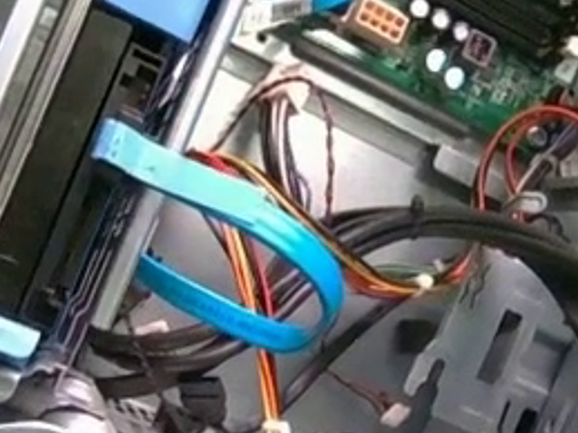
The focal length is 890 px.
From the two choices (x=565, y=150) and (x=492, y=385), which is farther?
(x=565, y=150)

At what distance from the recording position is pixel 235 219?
6.97 inches

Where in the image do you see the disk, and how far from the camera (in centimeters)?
[90, 184], 18.2 centimeters

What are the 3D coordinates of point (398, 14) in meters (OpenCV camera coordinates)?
(0.039, -0.072, 0.338)

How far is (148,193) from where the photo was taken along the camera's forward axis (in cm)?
19.1

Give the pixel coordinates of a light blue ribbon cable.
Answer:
[228,195]

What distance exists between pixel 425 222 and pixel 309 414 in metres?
0.098

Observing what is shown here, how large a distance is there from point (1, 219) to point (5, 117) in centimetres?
2.1

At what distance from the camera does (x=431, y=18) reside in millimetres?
344

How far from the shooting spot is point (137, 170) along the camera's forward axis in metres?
0.174

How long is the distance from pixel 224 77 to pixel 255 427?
0.433 ft

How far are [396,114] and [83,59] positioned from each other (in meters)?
0.196

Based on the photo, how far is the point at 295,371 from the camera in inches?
13.76

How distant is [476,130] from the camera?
0.367m

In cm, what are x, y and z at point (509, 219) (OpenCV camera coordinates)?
(7.0, 0.2, 29.3)

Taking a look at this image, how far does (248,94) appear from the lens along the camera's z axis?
13.39 inches

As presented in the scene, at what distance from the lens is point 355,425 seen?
35.8 centimetres

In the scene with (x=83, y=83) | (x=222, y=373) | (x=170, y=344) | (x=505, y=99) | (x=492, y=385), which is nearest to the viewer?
(x=83, y=83)

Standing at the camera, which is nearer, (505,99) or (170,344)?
(170,344)
